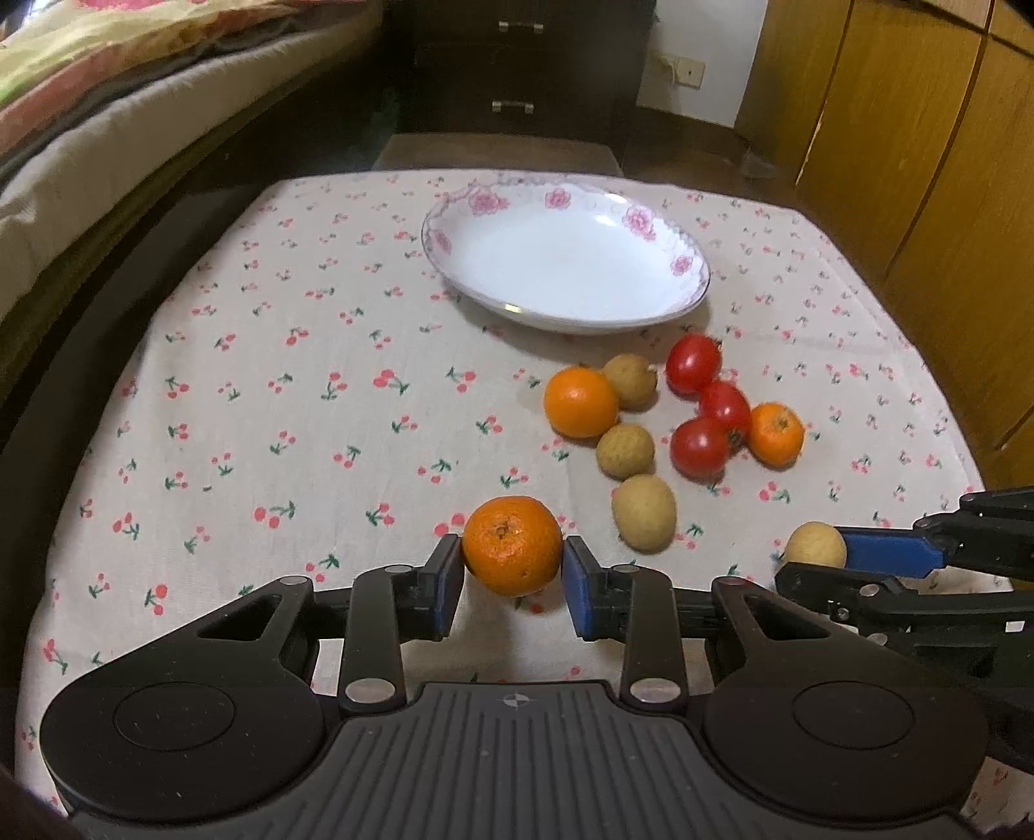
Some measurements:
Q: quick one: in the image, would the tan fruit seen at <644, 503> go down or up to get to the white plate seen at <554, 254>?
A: Up
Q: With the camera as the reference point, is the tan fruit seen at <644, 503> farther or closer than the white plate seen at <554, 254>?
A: Closer
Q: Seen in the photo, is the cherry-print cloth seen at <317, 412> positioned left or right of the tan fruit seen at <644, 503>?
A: Left
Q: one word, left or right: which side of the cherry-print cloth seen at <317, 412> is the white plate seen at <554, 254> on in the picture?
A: Right
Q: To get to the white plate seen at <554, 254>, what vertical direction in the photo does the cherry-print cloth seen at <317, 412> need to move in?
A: Up
